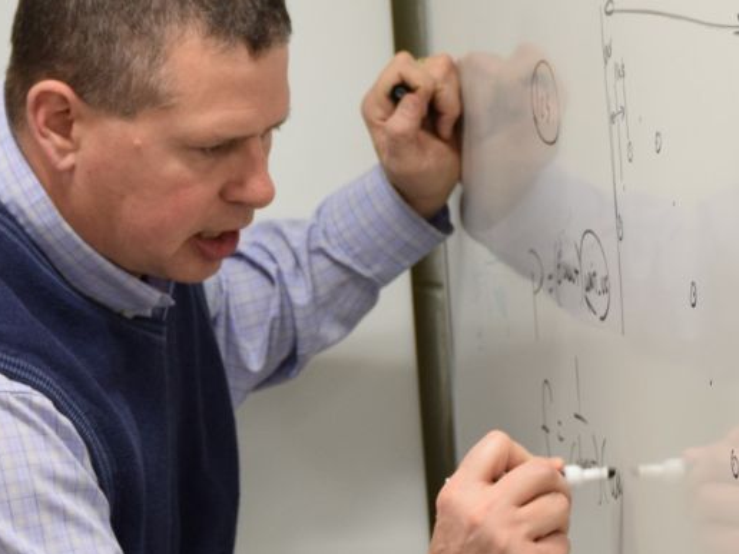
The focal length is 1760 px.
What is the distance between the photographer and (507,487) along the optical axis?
1145 millimetres

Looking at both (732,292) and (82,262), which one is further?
(82,262)

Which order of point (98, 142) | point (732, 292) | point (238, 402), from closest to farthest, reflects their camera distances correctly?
point (732, 292)
point (98, 142)
point (238, 402)

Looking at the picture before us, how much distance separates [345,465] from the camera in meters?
1.71

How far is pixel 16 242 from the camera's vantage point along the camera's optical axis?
4.16ft

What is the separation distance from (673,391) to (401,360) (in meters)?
0.63

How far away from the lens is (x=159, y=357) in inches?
54.3

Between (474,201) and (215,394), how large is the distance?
0.28 meters

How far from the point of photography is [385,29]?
5.67 ft

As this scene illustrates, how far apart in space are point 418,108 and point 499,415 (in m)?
0.28

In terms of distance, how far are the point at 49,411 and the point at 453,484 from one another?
28 cm

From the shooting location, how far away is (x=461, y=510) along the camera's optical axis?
1.13 meters

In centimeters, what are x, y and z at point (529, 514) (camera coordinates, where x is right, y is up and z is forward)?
(10, -15, 114)

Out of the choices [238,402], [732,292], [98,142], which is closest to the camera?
[732,292]

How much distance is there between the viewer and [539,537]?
1.16 metres

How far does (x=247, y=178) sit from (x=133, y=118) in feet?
0.34

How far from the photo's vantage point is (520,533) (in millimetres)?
1125

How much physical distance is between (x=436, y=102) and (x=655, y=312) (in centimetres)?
48

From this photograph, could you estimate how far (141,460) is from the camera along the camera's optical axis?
1.29m

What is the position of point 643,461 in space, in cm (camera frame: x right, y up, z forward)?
(18, -12, 118)

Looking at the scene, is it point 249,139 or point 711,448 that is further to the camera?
point 249,139

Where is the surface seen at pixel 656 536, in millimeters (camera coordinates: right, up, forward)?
(184, -168, 1162)

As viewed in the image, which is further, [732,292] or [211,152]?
[211,152]
